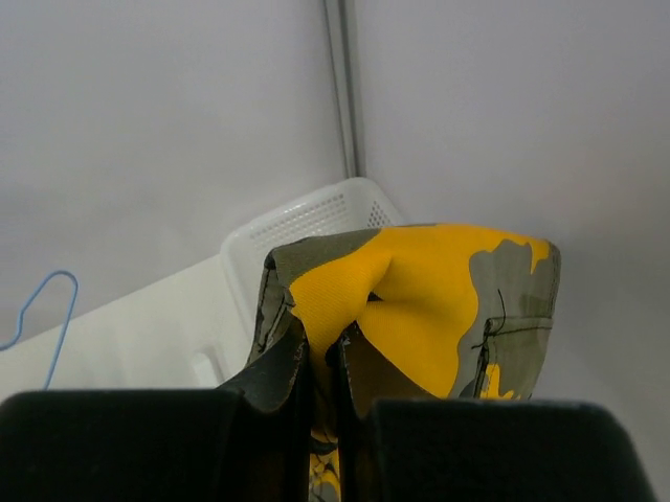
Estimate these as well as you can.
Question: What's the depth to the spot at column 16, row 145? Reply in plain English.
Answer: The z-distance from the camera to the spot at column 16, row 145 is 44.9 centimeters.

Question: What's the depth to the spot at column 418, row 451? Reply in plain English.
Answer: The z-distance from the camera to the spot at column 418, row 451 is 3.1 centimeters.

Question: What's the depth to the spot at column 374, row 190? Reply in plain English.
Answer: The z-distance from the camera to the spot at column 374, row 190 is 63.8 centimeters.

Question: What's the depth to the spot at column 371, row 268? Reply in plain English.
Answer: The z-distance from the camera to the spot at column 371, row 268 is 12.0 centimeters.

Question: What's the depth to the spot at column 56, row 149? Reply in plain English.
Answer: The z-distance from the camera to the spot at column 56, row 149 is 47.0 centimeters.

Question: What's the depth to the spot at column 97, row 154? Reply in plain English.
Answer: The z-distance from the camera to the spot at column 97, row 154 is 49.8 centimeters.

